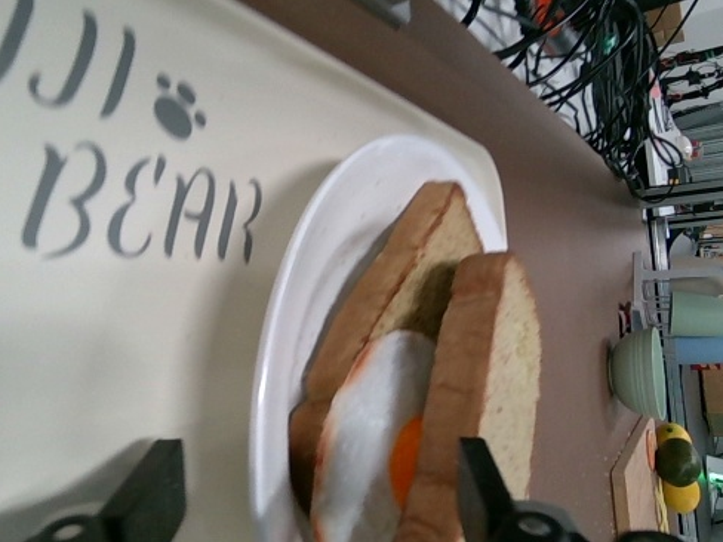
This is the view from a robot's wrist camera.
<question>right of the claw: the fried egg? (Y/N)</question>
<answer>Y</answer>
<question>Move the jaws to point at the plate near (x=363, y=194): how far each way? In cm, please. Just the number. Positive means right and up.</question>
<answer>1.3, 7.5</answer>
<question>Let me know the depth of the fried egg. In cm, please. Just the number.</question>
<answer>19.0</answer>
